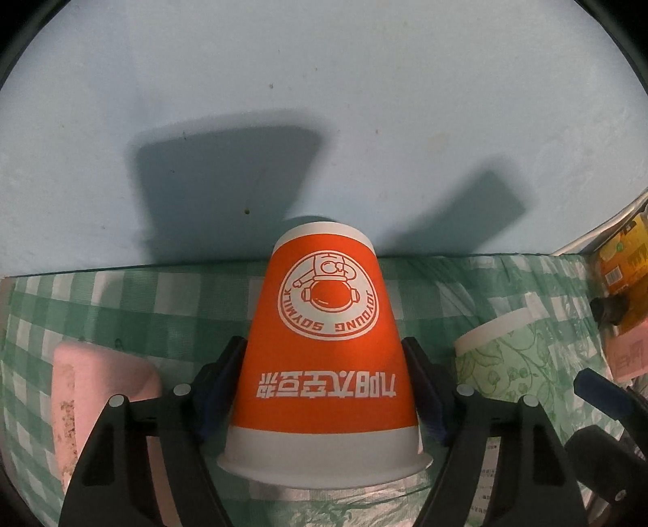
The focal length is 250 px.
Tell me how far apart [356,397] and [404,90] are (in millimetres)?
111

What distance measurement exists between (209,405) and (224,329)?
0.277 feet

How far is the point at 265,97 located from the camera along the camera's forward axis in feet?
0.245

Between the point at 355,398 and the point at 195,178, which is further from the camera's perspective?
the point at 195,178

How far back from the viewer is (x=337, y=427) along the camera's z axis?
2.40 inches

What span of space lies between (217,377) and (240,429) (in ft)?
0.072

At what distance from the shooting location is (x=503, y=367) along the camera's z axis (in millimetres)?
98

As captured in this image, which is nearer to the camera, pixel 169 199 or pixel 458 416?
pixel 458 416

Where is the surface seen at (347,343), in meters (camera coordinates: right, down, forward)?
(0.008, 0.024, 0.081)

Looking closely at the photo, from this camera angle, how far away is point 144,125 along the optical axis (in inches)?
2.79

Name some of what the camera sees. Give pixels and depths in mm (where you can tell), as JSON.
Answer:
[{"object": "orange cup", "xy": [326, 349], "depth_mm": 79}, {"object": "pale blue wall", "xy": [324, 101], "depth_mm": 80}, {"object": "pink cup", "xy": [93, 385]}, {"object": "orange bottle", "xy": [624, 251]}]

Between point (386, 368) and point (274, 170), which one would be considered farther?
point (274, 170)

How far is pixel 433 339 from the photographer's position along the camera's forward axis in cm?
16.0

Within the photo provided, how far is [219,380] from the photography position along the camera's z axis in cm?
7.9

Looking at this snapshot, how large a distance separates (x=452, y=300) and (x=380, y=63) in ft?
0.553

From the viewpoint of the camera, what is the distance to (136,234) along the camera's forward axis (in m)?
0.132

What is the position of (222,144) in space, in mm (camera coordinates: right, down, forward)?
(-43, -55, 91)

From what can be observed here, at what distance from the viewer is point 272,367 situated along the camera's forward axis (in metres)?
0.079
